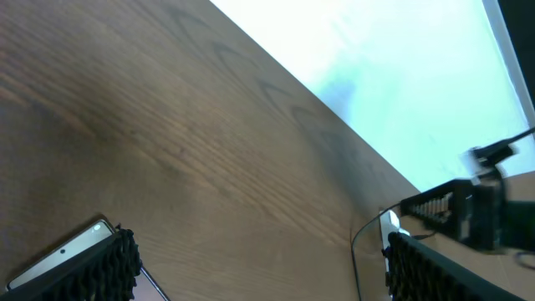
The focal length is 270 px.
Measured against the claw, the phone lies left.
Along the tool axis, the phone sits beyond the tool tip by 92 millimetres.
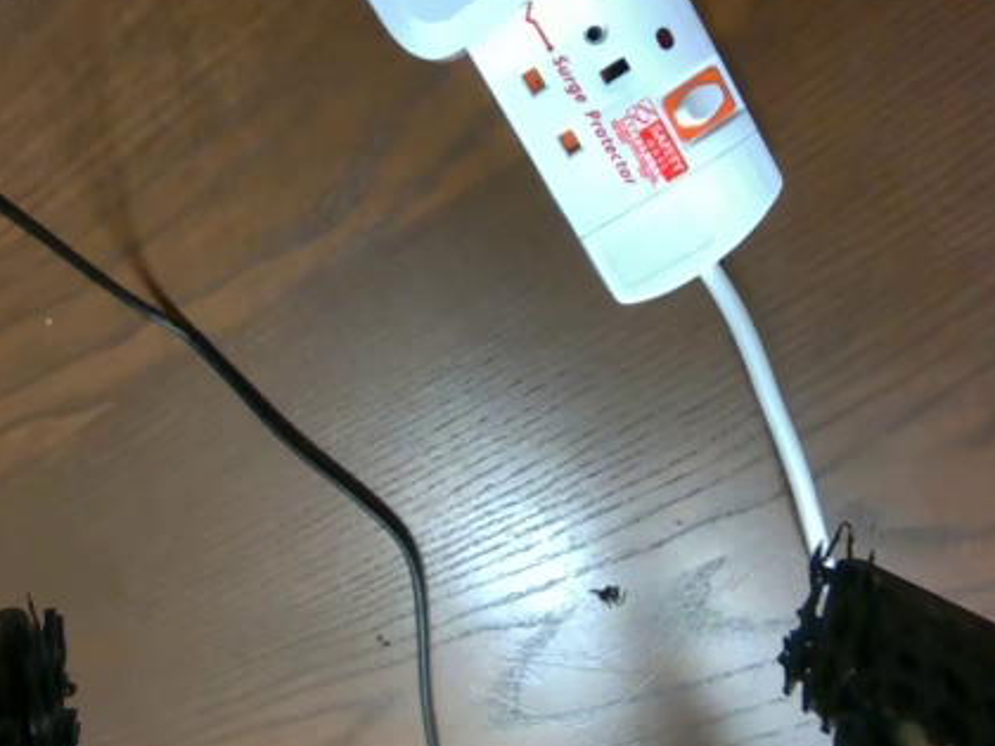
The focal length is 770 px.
Measured against the claw, the white adapter at <572, 20> lies right.
Along the tool axis, the white adapter at <572, 20> sits beyond the tool tip by 188 millimetres.
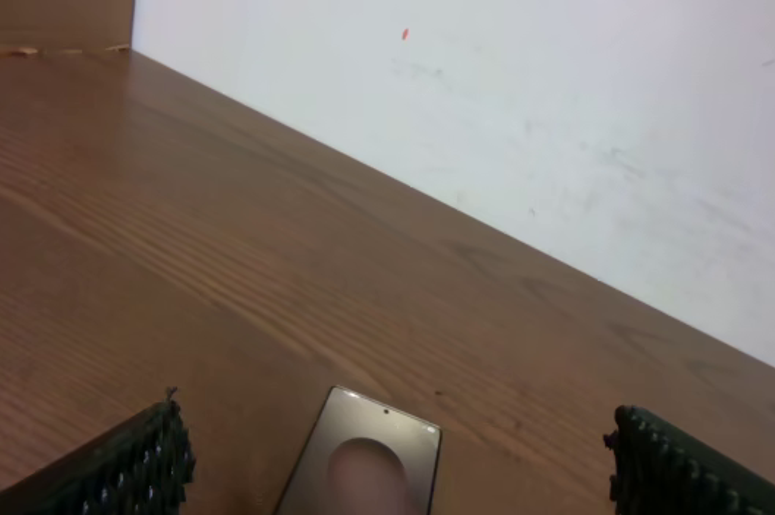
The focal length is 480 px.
Measured against the claw, the phone lies left.
Along the tool axis, the phone sits beyond the tool tip by 116 millimetres.
